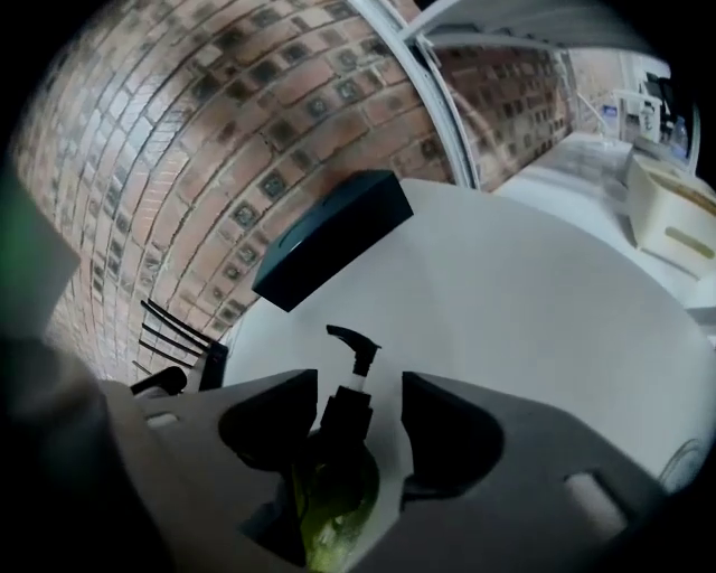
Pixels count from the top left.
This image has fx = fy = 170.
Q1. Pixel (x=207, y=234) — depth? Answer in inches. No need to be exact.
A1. About 11 in from the camera.

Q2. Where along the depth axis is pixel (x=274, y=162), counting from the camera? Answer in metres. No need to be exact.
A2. The camera is 0.24 m from pixel (x=274, y=162).

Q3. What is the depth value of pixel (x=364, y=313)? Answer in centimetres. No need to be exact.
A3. 17 cm or so.

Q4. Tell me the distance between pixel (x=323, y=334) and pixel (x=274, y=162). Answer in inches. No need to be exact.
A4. ~12 in

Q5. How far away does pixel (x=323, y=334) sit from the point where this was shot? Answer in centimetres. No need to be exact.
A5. It's 19 cm away.

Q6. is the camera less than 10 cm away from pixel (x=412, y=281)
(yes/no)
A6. no

